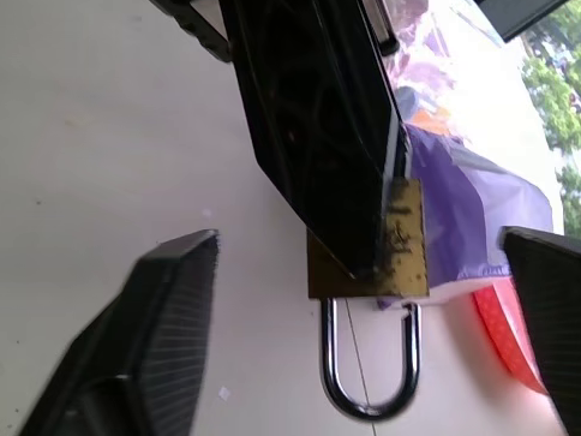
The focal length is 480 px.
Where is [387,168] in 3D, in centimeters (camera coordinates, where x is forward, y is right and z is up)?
(9.5, 1.9, 1.0)

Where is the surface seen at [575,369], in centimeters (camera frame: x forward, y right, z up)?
(7.4, 4.5, -2.4)

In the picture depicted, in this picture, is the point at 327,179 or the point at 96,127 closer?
the point at 327,179

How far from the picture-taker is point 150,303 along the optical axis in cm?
6.9

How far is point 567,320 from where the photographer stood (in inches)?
3.00

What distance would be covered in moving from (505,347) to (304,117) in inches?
13.01

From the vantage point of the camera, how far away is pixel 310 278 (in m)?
0.105

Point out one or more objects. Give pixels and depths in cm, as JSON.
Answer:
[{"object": "brass padlock", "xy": [407, 261], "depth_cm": 10.1}]

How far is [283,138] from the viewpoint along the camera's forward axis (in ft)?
0.329

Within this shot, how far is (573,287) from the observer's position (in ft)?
0.247

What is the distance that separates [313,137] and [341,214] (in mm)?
17

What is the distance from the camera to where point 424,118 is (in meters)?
0.417

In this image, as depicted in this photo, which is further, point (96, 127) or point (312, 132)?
point (96, 127)

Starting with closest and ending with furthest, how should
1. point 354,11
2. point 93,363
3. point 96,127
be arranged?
point 93,363 → point 354,11 → point 96,127

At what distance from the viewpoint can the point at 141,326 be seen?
66mm

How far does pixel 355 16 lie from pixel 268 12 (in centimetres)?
1.8

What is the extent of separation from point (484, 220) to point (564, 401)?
0.737 feet

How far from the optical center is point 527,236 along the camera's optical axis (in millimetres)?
91
